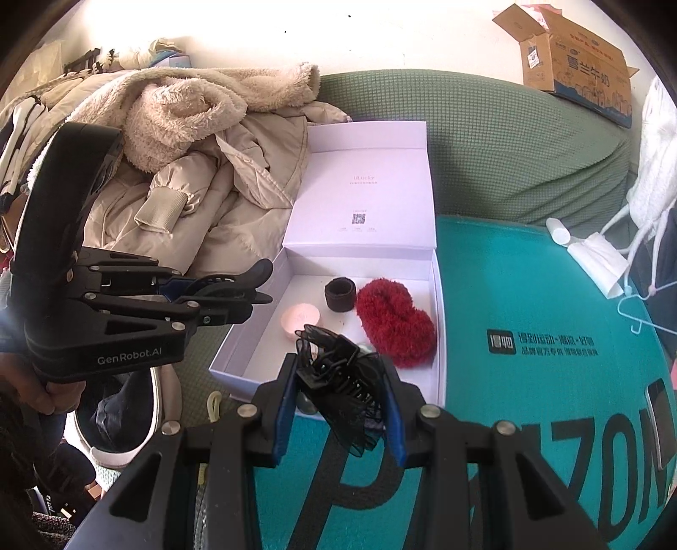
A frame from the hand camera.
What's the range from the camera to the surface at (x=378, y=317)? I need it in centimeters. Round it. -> 27
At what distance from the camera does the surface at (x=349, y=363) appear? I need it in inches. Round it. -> 4
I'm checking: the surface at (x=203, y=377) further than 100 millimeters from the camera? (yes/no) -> yes
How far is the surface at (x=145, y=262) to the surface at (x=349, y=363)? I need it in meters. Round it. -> 0.15
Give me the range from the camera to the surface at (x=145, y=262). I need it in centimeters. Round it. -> 14
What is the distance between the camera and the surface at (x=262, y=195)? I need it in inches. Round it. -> 15
